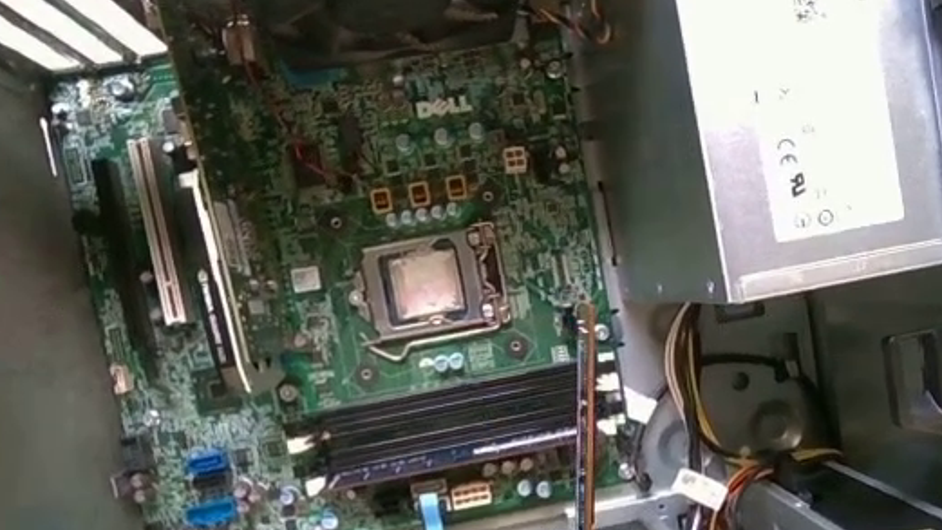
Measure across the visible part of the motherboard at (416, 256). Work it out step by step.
Physical span ≈ 24.5 cm
Edge pixels: (96, 310), (596, 227)
Apparent span = √((596 - 96)² + (310 - 227)²) = 507 px
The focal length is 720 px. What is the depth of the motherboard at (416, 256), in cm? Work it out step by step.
Depth = focal length · physical span / apparent span = 720 · 24.5 / 507 = 34.8 cm
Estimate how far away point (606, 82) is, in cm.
31.7
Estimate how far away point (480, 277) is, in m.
0.351
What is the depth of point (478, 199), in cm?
35.3
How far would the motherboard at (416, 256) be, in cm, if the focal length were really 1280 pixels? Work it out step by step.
Depth = focal length · physical span / apparent span = 1280 · 24.5 / 507 = 61.9 cm
